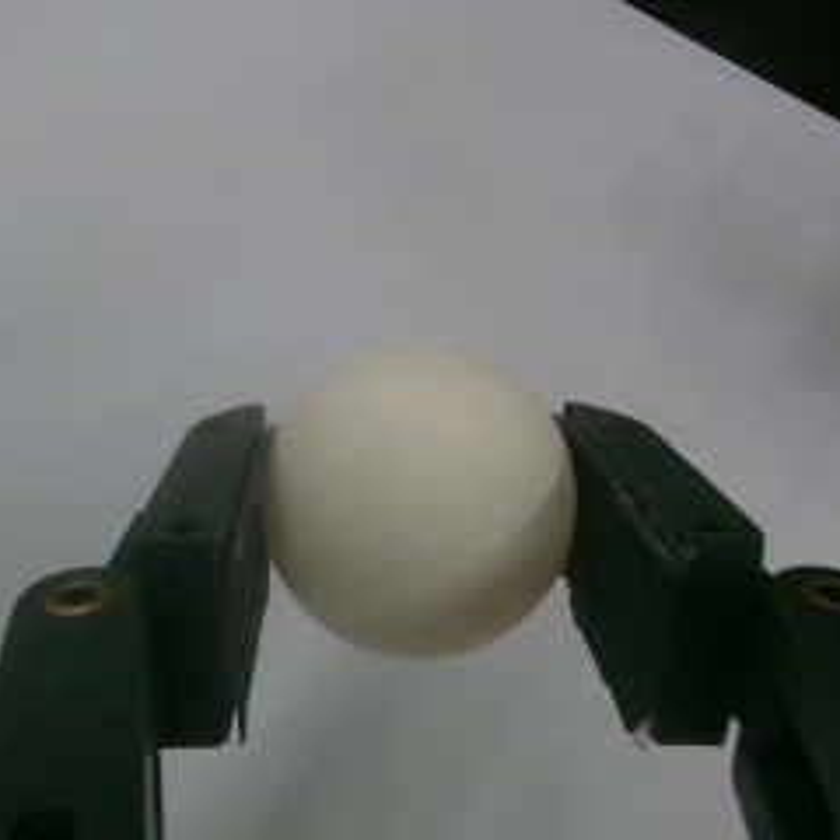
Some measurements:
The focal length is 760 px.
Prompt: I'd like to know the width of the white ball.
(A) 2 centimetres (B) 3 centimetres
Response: B

